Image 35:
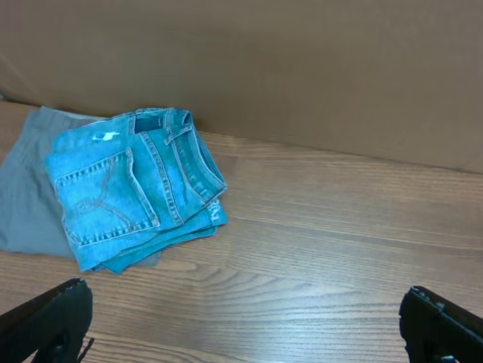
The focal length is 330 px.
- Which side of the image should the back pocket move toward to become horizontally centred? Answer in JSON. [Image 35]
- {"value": "right"}
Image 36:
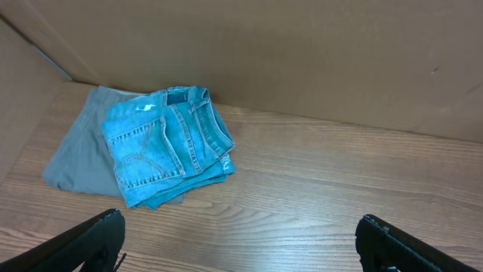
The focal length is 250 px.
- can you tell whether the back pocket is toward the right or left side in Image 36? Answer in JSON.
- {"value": "left"}
